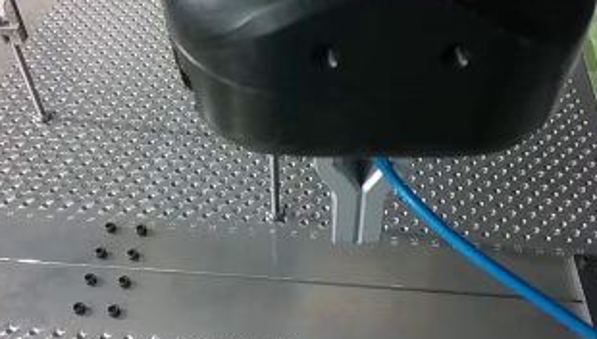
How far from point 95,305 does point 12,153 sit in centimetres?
23.2

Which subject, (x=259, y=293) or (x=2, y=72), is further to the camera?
(x=2, y=72)

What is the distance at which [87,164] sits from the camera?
0.64 meters

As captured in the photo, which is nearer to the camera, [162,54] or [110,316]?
[110,316]

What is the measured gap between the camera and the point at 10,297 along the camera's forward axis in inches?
20.48

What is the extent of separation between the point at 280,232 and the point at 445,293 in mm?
168

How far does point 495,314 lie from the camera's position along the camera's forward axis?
51.4 cm

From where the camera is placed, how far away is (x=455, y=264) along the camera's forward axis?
0.55 meters

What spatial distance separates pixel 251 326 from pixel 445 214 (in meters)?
0.23

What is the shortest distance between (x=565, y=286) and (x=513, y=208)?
0.10 metres

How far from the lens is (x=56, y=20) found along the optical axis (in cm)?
83.2

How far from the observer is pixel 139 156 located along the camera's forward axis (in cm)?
64.6

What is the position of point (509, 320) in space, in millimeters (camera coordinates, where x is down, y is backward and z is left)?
(133, -510, -186)

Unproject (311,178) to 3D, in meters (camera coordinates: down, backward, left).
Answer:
(0.009, -0.630, -0.014)

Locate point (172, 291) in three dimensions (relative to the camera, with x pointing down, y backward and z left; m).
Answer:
(0.110, -0.527, 0.114)

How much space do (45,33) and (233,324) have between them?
525 mm

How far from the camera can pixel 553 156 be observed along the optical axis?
65.6 centimetres

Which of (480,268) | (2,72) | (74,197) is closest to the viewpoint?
(480,268)

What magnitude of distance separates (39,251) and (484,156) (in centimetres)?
47.1

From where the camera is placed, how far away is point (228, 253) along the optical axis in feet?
1.83

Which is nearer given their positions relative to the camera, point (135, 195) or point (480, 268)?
point (480, 268)

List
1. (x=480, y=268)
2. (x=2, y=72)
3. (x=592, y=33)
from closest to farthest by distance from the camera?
(x=480, y=268), (x=2, y=72), (x=592, y=33)

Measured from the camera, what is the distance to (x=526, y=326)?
0.51m
